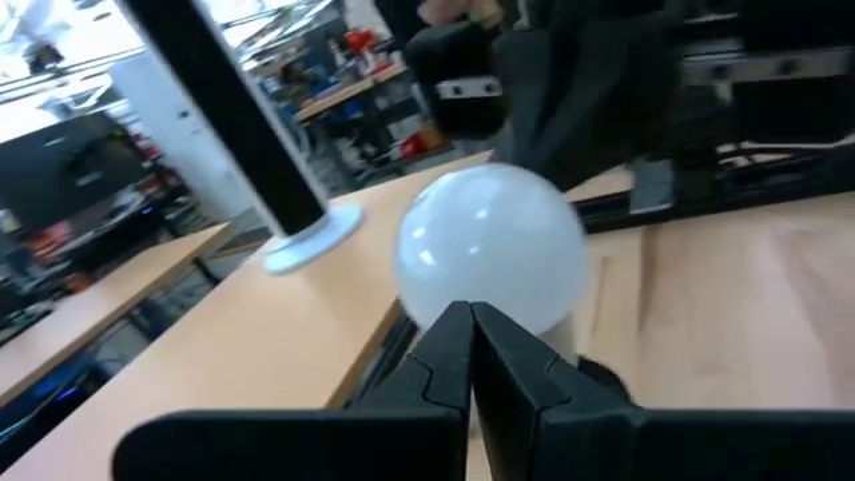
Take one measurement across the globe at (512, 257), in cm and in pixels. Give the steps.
True size ≈ 5.6 cm
Opposite edges: (398, 234), (585, 272)
Size in pixels = √((585 - 398)² + (272 - 234)²) = 191 px
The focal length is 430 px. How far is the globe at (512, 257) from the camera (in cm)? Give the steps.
Distance = focal length × true size / size in pixels = 430 × 5.6 / 191 = 12.6 cm
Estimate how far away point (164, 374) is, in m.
0.869
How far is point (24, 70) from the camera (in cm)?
364.4
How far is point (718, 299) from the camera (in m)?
0.422
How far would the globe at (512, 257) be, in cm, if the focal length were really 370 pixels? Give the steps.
Distance = focal length × true size / size in pixels = 370 × 5.6 / 191 = 10.8 cm
